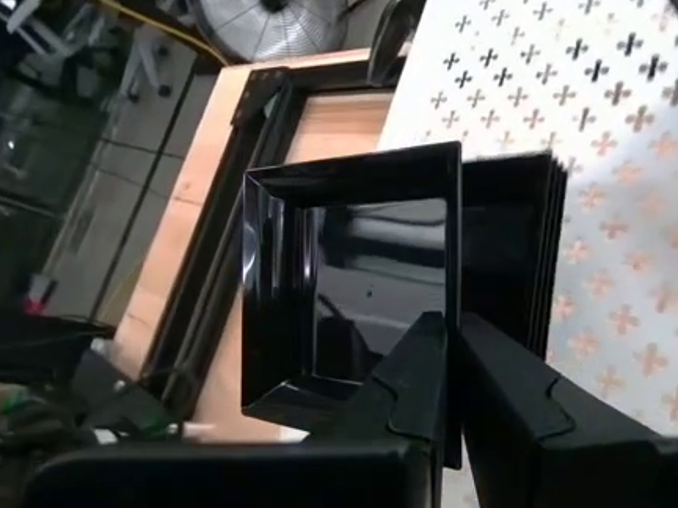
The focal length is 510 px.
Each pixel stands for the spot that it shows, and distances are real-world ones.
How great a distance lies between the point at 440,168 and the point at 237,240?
0.385 m

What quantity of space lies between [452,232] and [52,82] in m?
4.004

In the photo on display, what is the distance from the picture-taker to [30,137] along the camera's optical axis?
336.7 cm

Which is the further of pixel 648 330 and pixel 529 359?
pixel 648 330

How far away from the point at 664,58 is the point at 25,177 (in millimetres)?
3829

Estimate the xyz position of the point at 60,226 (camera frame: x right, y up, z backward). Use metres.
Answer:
(-1.723, 0.175, -3.411)

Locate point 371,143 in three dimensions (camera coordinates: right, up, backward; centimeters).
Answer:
(2.7, 8.9, -40.6)

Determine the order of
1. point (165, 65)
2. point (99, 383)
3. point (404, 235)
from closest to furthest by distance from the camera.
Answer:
point (404, 235) < point (99, 383) < point (165, 65)

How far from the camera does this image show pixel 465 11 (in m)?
0.184

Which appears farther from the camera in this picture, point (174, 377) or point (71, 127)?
point (71, 127)

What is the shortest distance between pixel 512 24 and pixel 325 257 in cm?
10.6

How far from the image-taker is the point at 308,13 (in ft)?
5.750

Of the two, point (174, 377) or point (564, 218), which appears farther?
point (174, 377)

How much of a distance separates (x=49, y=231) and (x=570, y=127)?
12.265 feet

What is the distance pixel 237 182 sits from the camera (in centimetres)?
49.8

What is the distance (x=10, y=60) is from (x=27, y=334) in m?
2.890

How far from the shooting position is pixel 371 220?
129mm

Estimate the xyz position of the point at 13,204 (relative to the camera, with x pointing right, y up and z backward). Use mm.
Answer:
(-1920, 297, -3277)

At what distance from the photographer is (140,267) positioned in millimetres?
2549

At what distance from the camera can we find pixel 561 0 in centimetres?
15.5

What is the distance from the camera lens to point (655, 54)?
0.128 metres

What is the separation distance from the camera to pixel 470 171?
127 millimetres

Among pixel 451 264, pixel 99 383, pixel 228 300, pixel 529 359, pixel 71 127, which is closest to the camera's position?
pixel 529 359
